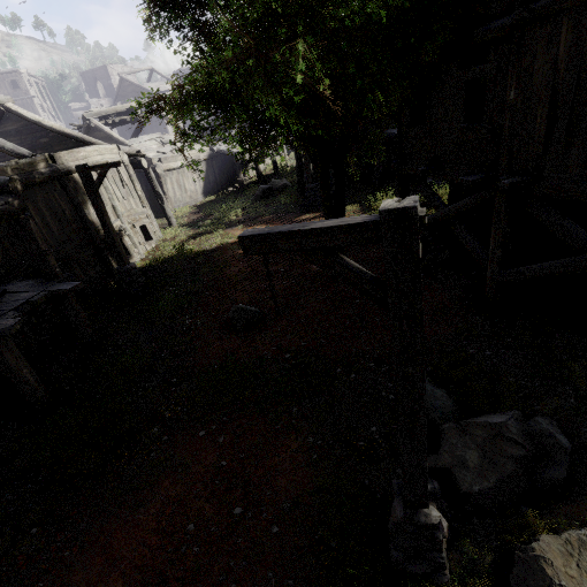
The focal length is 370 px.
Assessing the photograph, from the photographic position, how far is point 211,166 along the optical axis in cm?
2732

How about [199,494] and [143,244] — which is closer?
[199,494]

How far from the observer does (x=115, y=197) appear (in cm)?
1716

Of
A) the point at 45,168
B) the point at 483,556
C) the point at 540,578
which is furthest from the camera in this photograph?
the point at 45,168

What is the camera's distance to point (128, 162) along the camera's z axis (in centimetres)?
1853

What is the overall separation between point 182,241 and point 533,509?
59.5 feet

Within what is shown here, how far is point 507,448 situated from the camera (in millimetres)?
5324

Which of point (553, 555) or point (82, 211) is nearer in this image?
point (553, 555)

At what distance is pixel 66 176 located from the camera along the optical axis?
48.3ft

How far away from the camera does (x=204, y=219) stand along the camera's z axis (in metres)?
22.4

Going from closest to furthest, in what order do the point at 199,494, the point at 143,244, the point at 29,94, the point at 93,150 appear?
the point at 199,494, the point at 93,150, the point at 143,244, the point at 29,94

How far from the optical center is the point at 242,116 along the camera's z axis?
6009mm

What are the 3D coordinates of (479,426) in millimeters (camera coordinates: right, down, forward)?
(3073, 2198, 5851)

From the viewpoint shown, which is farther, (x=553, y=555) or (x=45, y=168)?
(x=45, y=168)

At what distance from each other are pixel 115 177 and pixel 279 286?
33.6ft

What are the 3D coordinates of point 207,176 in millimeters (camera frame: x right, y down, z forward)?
(-6082, -8298, 27130)

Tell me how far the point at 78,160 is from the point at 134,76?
62972 mm

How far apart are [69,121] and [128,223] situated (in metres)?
60.4

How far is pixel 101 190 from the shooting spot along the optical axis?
16.5 m

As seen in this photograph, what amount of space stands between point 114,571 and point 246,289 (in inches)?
353

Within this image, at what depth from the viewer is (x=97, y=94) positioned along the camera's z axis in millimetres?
64434

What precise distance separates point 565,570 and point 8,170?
1639cm

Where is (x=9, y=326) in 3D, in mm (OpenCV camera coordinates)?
(-5968, 712, 7982)
